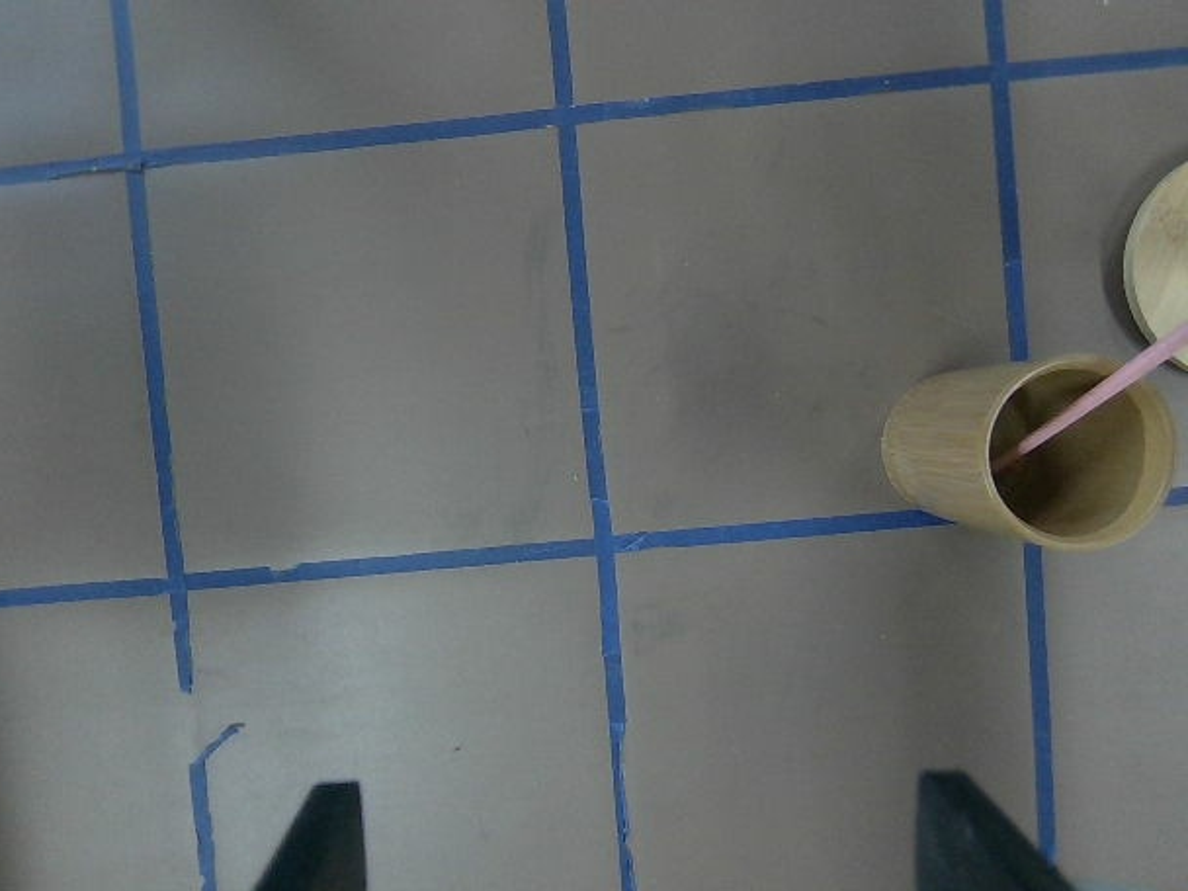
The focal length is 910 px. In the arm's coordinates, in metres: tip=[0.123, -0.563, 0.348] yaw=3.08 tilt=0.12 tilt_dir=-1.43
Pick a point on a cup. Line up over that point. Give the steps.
Cup: at (1081, 493)
Where the gripper would land: (607, 576)
Gap right in the image ≈ 0.223 m
Gap up in the image ≈ 0.043 m
Image right, in the arm's axes = (cos(yaw), sin(yaw)) = (cos(3.08), sin(3.08)) = (-0.998, 0.062)
Image up, in the arm's axes = (-sin(yaw), cos(yaw)) = (-0.062, -0.998)
Move = gap right × image right + gap up × image up = 0.223 × (-0.998, 0.062) + 0.043 × (-0.062, -0.998) = (-0.225, -0.029) m
New position = tip + move = (0.123, -0.563) + (-0.225, -0.029) = (-0.102, -0.592) m
Length of the move = √((-0.225)² + (-0.029)²) = 0.227 m
Lined up before moving (within 0.02 m)? 0.227 ≥ 0.02, so no
